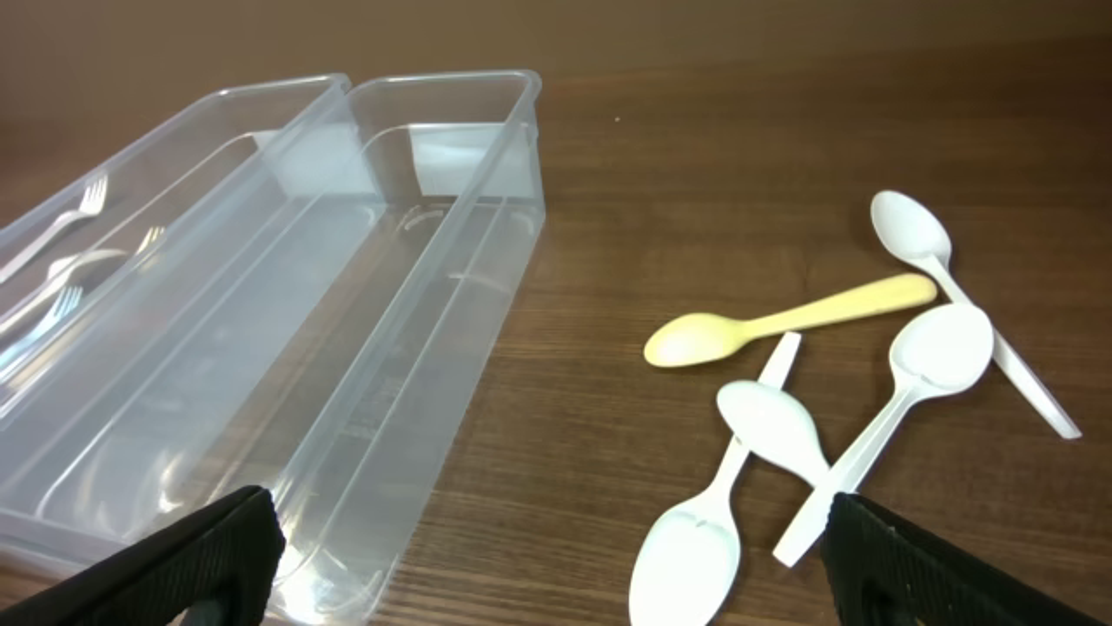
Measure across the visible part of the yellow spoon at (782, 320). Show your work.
Physical span ≈ 15.7 cm
Edge pixels: (645, 348), (936, 290)
Span in pixels = √((936 - 645)² + (348 - 290)²) = 297 px
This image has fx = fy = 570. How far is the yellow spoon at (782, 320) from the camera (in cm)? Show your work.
Depth = focal length × physical span / span in pixels = 570 × 15.7 / 297 = 30.1 cm
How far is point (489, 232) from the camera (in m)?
0.299
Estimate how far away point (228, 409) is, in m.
0.313
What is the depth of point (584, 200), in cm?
41.3
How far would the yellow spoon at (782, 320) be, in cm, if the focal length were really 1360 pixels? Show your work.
Depth = focal length × physical span / span in pixels = 1360 × 15.7 / 297 = 71.9 cm
